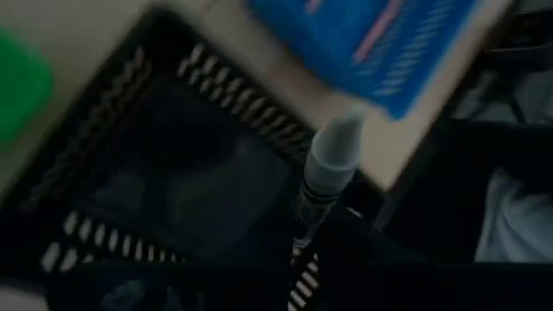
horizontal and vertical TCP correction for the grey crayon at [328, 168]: 0.00 m right, 0.03 m up
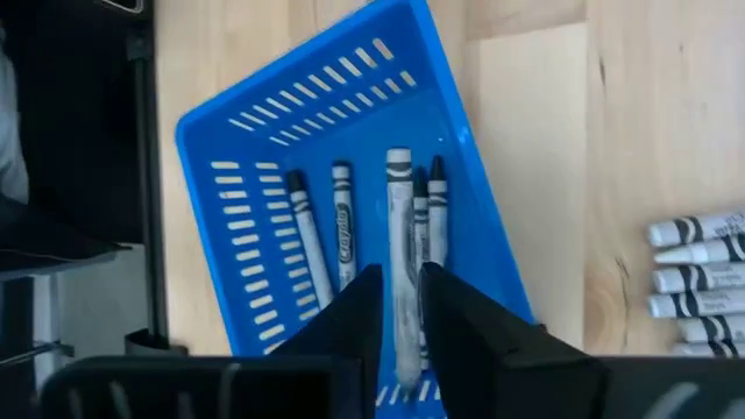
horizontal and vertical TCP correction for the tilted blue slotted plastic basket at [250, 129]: 0.06 m left, 0.03 m up
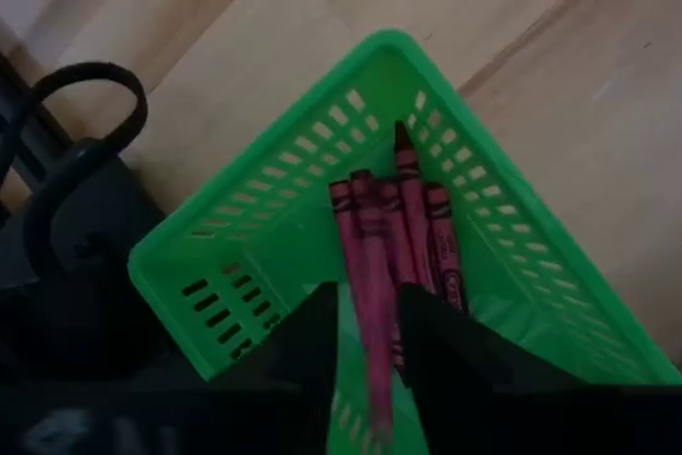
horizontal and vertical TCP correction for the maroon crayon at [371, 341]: 0.01 m right, 0.04 m down
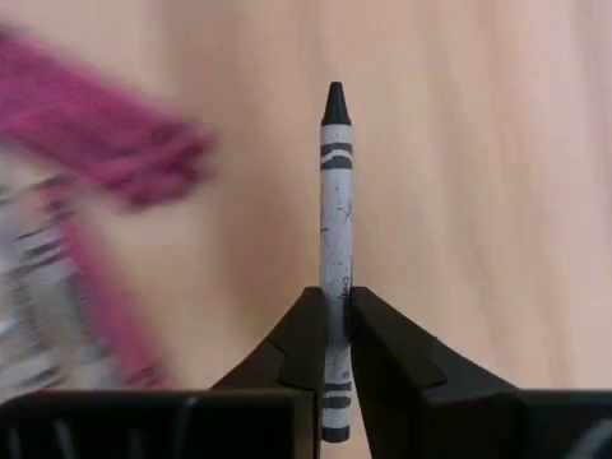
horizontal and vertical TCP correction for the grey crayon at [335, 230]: 0.00 m left, 0.02 m up
